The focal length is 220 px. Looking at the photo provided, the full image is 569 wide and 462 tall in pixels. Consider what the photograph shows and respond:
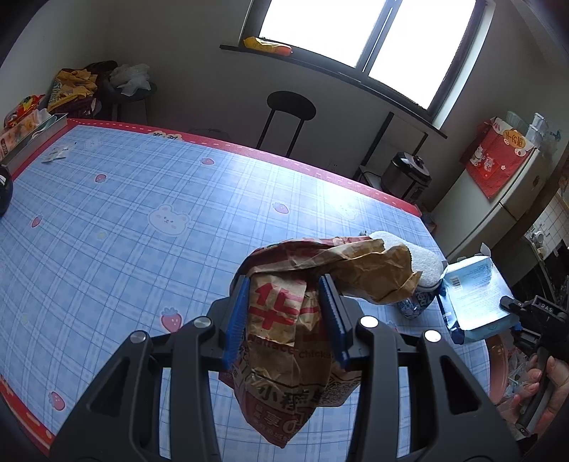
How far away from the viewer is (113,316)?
17.8 cm

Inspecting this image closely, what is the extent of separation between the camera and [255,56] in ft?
2.83

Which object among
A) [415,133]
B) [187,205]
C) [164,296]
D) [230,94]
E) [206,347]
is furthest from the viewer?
[415,133]

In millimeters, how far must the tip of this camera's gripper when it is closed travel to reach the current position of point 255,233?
205

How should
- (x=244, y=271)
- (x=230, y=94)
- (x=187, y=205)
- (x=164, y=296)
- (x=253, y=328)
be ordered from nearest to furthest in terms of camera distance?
(x=253, y=328)
(x=244, y=271)
(x=164, y=296)
(x=187, y=205)
(x=230, y=94)

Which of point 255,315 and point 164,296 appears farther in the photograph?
point 164,296

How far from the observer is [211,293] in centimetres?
24.5

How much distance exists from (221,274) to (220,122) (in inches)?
44.55

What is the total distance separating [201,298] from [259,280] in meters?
0.16

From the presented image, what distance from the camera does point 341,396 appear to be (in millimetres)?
89

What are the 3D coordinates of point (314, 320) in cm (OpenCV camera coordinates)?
(1.4, 4.2, 9.4)

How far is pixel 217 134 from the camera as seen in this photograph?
3.785 feet

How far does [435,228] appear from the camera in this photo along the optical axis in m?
1.51

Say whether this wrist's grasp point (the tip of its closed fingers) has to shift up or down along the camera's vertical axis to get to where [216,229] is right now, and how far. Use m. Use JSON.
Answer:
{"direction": "up", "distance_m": 0.033}

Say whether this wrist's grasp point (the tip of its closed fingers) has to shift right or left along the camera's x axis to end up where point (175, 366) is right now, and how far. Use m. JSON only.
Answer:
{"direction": "left", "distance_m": 0.032}

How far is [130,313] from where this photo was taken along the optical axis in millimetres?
190

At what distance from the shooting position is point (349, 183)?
52.0 centimetres

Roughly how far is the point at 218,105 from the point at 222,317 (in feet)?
4.12

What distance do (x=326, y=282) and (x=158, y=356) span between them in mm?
80

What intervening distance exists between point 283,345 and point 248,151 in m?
0.47

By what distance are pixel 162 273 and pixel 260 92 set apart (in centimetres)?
111.3

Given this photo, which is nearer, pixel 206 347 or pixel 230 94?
pixel 206 347

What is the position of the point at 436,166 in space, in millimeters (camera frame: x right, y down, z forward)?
(1205, -491, 1395)

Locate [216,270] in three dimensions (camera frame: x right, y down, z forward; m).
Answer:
(-0.088, 0.054, 0.268)

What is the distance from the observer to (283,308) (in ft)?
0.32

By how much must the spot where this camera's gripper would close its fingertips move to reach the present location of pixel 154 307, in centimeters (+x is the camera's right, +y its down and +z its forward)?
(-15.0, 5.7, 7.7)

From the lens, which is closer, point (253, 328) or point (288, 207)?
point (253, 328)
